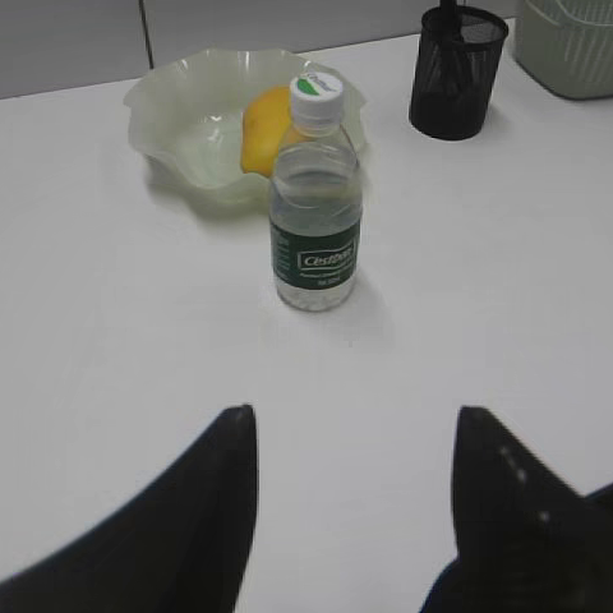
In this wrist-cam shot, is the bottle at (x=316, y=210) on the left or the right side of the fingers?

Looks like left.

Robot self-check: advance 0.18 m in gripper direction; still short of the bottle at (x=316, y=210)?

Yep.

